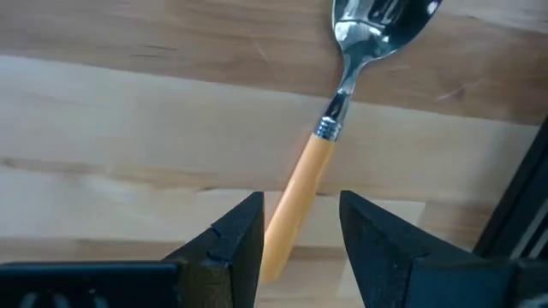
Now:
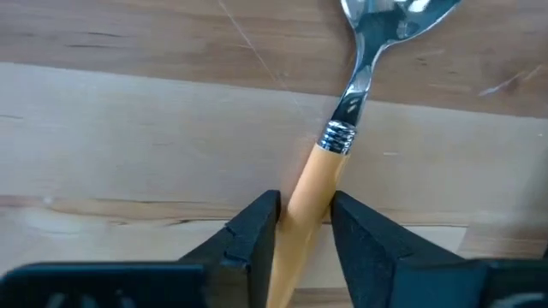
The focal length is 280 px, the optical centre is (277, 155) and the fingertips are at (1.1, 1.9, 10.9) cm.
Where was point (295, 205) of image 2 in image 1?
[295, 180]
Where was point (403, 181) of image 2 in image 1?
[377, 164]
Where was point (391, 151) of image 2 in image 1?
[369, 141]
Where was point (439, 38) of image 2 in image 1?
[405, 57]
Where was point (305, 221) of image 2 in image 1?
[302, 194]
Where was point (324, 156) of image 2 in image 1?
[318, 142]
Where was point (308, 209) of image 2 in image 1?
[305, 184]
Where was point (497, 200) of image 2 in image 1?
[450, 182]
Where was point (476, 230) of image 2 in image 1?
[433, 205]
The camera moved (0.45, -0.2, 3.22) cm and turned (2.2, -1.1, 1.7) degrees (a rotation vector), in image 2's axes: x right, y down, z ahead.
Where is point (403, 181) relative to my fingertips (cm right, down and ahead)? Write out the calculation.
Same point in image 1: (377, 164)
Lens distortion: small
With the camera's turn undone = (377, 164) rotated by (-2.2, 1.1, -1.7) degrees = (384, 172)
Parallax in x = 384 − 403 = -19 px
Pixels from centre = 384 − 277 = 107 px
Depth = (focal length × move right − pixels from centre × move ahead) ÷ parallax = (280 × 0.45 − 107 × 3.22) ÷ (-19) = (126 − 344.54) ÷ (-19) = -218.54 ÷ (-19) = 11.5 cm
Right of the camera = (x − centre x) × depth ÷ focal length = (403 − 277) × 11.5 ÷ 280 = 5.2 cm
Down from the camera = (y − centre y) × depth ÷ focal length = (181 − 155) × 11.5 ÷ 280 = 1.1 cm
From the fingertips = (right, down, depth) − fingertips = (5.2, 1.1, 11.5) − (1.1, 1.9, 10.9) = (4.1, -0.8, 0.6) cm
Would the fingertips close on that exact spot? maybe
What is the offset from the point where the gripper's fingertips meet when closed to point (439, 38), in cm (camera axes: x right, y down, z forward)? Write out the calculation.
Same point in image 1: (405, 57)
Lens distortion: small
With the camera's turn undone = (405, 57) rotated by (-2.2, 1.1, -1.7) degrees = (407, 64)
Parallax in x = 407 − 439 = -32 px
Pixels from centre = 407 − 277 = 130 px
Depth = (focal length × move right − pixels from centre × move ahead) ÷ parallax = (280 × 0.45 − 130 × 3.22) ÷ (-32) = (126 − 418.6) ÷ (-32) = -292.6 ÷ (-32) = 9.1 cm
Right of the camera = (x − centre x) × depth ÷ focal length = (439 − 277) × 9.1 ÷ 280 = 5.3 cm
Down from the camera = (y − centre y) × depth ÷ focal length = (38 − 155) × 9.1 ÷ 280 = -3.8 cm
From the fingertips = (right, down, depth) − fingertips = (5.3, -3.8, 9.1) − (1.1, 1.9, 10.9) = (4.2, -5.7, -1.8) cm
Would the fingertips close on that exact spot? no
